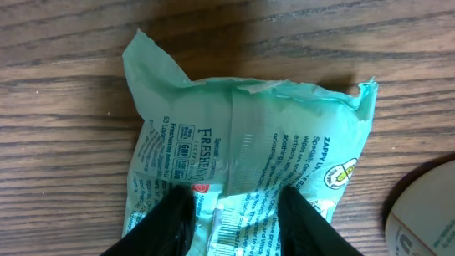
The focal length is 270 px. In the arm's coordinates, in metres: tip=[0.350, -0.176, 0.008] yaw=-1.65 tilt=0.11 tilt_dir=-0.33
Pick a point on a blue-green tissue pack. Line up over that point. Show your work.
Blue-green tissue pack: at (245, 135)
Spot straight below the gripper: (225, 202)
Gap right in the picture ≈ 0.006 m
Gap up in the picture ≈ 0.029 m
Picture right, in the arm's axes = (cos(yaw), sin(yaw)) = (cos(-1.65), sin(-1.65)) = (-0.079, -0.997)
Picture up, in the arm's axes = (-sin(yaw), cos(yaw)) = (0.997, -0.079)
Move = gap right · picture right + gap up · picture up = 0.006 · (-0.079, -0.997) + 0.029 · (0.997, -0.079) = (0.028, -0.008) m
New position = tip + move = (0.350, -0.176) + (0.028, -0.008) = (0.378, -0.184) m
Distance to move = √(0.028² + (-0.008)²) = 0.029 m
Lined up already (within 0.02 m)? 0.029 ≥ 0.02, so no
